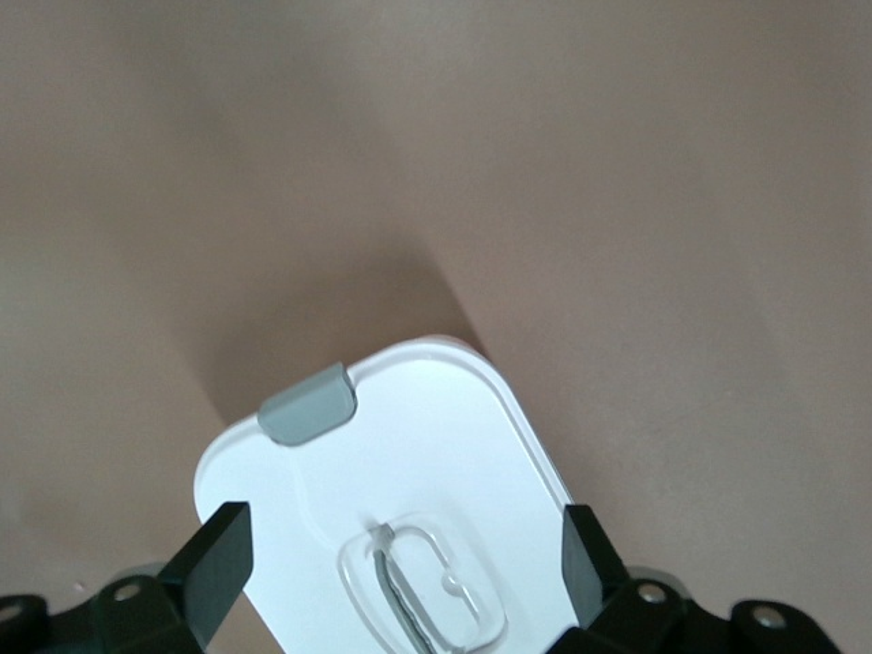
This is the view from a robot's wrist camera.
### How far is the lid @ (398, 480) laterally from where the fingertips are (mm)?
left: 17

### Along the gripper's forward direction, how far do the fingertips have left to the lid @ (398, 480) (mm)? Just the number.
173

